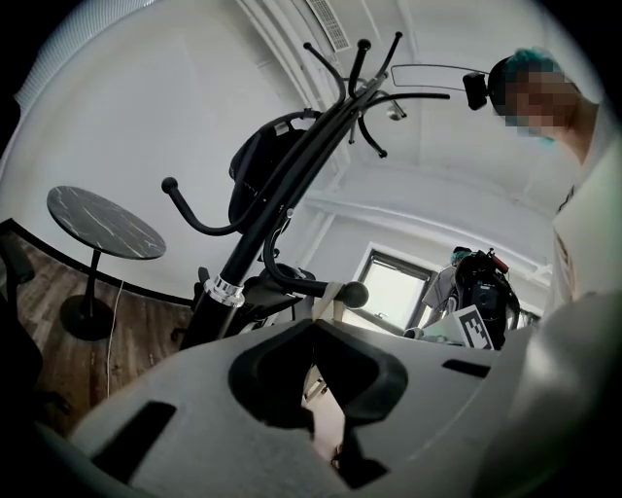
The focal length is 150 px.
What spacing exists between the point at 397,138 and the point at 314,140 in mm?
2479

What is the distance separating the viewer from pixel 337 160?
204.0cm

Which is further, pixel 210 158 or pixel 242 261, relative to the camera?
pixel 210 158

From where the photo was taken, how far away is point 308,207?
7.355 ft

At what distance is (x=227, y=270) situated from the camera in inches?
6.30

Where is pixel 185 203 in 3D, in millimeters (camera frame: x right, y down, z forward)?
(-150, -53, 139)

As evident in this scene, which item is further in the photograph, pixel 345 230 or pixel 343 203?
pixel 345 230

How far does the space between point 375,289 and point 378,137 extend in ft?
7.603

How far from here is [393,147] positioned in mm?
1872

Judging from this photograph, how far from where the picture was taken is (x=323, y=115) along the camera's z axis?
20.4 cm

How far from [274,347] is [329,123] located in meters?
0.293

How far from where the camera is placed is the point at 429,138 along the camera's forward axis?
4.623ft

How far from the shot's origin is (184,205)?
139mm

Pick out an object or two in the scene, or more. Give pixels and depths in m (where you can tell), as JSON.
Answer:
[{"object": "pale strap", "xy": [329, 297]}, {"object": "low hook", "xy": [355, 293], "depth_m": 0.117}]

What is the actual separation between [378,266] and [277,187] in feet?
6.948

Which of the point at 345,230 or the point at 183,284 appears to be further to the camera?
the point at 345,230

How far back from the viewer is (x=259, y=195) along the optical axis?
0.176 m

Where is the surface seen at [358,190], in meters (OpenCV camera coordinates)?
(0.721, -0.896, 2.118)
